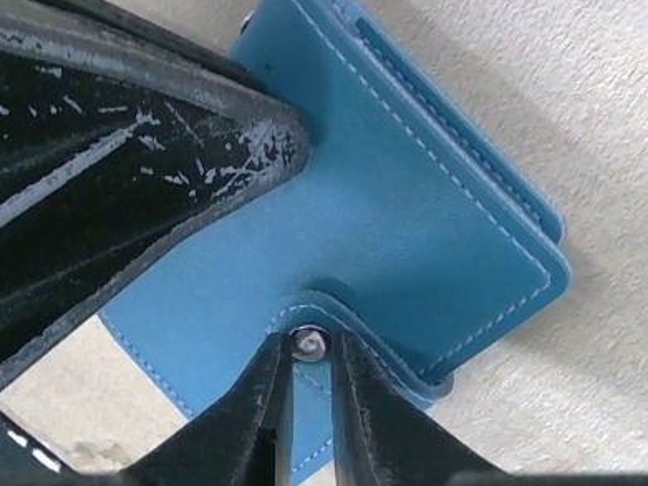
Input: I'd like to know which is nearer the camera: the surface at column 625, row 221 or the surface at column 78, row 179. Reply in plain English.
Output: The surface at column 78, row 179, I think.
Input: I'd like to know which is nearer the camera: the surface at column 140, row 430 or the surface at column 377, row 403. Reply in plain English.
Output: The surface at column 377, row 403, I think.
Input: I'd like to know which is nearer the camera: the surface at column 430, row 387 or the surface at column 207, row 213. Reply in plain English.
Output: The surface at column 207, row 213, I think.
